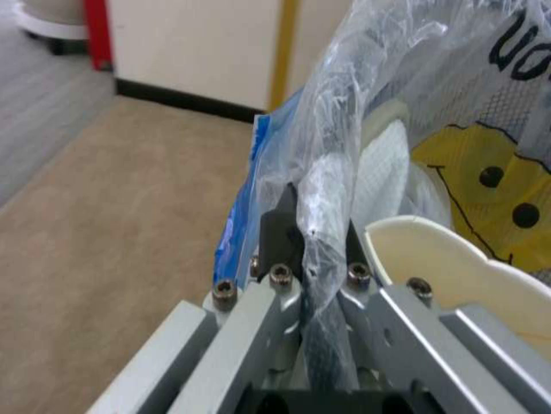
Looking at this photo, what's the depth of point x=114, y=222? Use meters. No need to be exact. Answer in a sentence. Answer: From where the picture was taken, point x=114, y=222 is about 0.60 m away.
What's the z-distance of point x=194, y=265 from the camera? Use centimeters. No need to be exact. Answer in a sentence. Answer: Point x=194, y=265 lies at roughly 56 cm from the camera.
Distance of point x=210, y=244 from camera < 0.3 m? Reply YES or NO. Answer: NO
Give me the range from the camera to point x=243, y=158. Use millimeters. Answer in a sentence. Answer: Point x=243, y=158 lies at roughly 859 mm from the camera.
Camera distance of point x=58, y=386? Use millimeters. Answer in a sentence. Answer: In camera coordinates, point x=58, y=386 has a depth of 387 mm.
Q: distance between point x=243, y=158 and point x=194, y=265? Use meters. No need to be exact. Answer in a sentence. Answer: From point x=243, y=158 to point x=194, y=265 it is 0.36 m.
